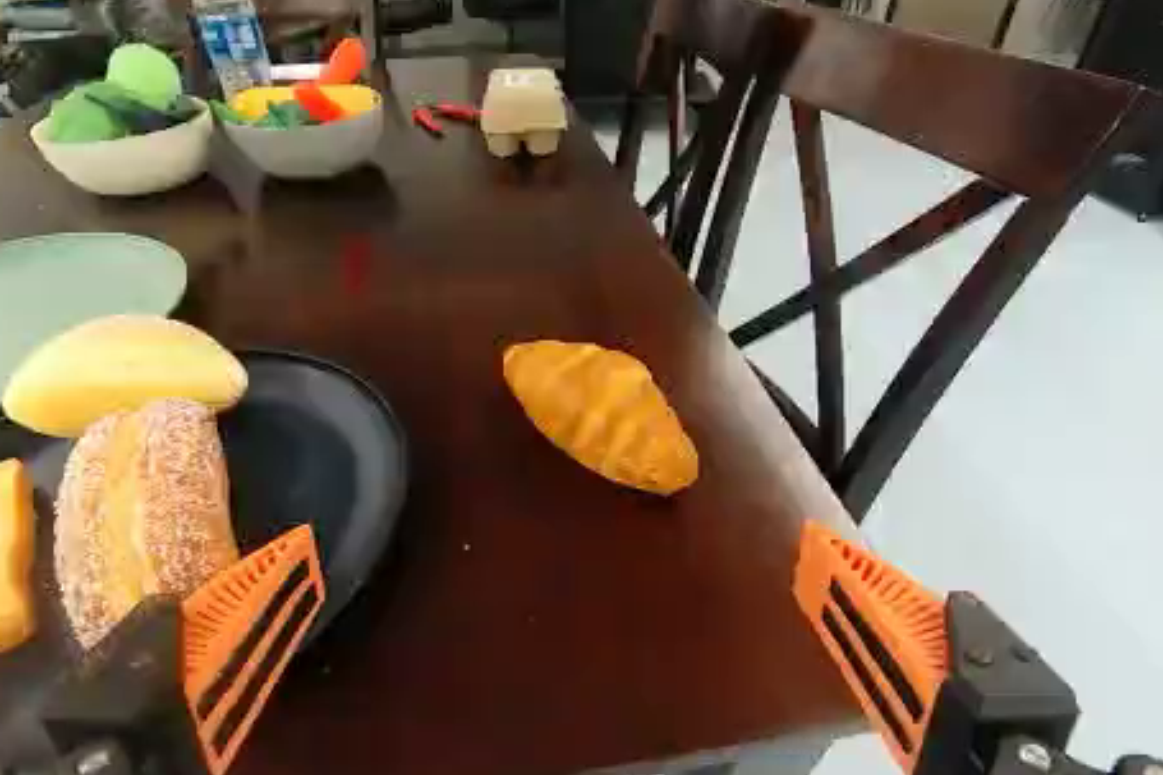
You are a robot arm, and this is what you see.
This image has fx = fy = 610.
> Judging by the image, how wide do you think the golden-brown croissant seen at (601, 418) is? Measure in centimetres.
Approximately 6.3 cm.
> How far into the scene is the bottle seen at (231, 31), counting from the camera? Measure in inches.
Approximately 26.4 in.
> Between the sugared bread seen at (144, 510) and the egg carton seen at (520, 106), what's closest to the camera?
The sugared bread.
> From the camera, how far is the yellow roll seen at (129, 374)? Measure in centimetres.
Approximately 32.0 cm.
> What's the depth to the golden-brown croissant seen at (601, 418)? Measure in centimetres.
Approximately 31.7 cm.
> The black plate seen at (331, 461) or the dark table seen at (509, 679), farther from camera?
The black plate.
